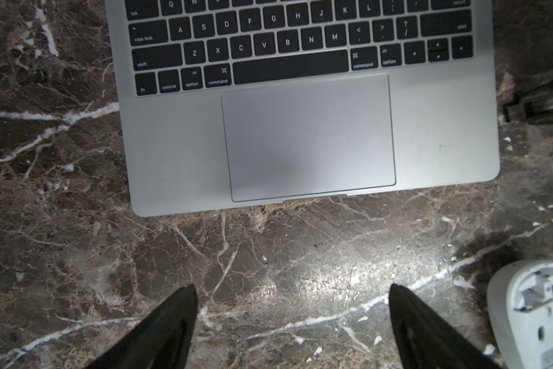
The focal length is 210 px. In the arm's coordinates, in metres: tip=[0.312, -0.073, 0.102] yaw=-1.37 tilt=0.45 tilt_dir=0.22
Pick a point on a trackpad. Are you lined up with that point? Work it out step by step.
Trackpad: pixel (308, 133)
Spot straight below the gripper: (292, 237)
Gap right in the image ≈ 0.013 m
Gap up in the image ≈ 0.082 m
Image right, in the arm's axes = (cos(yaw), sin(yaw)) = (cos(-1.37), sin(-1.37)) = (0.199, -0.980)
Image up, in the arm's axes = (-sin(yaw), cos(yaw)) = (0.980, 0.199)
Move = gap right * image right + gap up * image up = 0.013 * (0.199, -0.980) + 0.082 * (0.980, 0.199) = (0.083, 0.004) m
New position = tip + move = (0.312, -0.073) + (0.083, 0.004) = (0.395, -0.069) m
Length of the move = sqrt(0.083^2 + 0.004^2) = 0.083 m
Lined up (within 0.02 m)? 0.083 >= 0.02, so no
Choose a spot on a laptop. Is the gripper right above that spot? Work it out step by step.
Laptop: pixel (283, 98)
Spot straight below the gripper: (292, 237)
Gap right in the image ≈ -0.007 m
Gap up in the image ≈ 0.109 m
Image right, in the arm's axes = (cos(yaw), sin(yaw)) = (cos(-1.37), sin(-1.37)) = (0.199, -0.980)
Image up, in the arm's axes = (-sin(yaw), cos(yaw)) = (0.980, 0.199)
Move = gap right * image right + gap up * image up = -0.007 * (0.199, -0.980) + 0.109 * (0.980, 0.199) = (0.105, 0.029) m
New position = tip + move = (0.312, -0.073) + (0.105, 0.029) = (0.417, -0.044) m
Length of the move = sqrt(0.105^2 + 0.029^2) = 0.109 m
Lined up (within 0.02 m)? 0.109 >= 0.02, so no
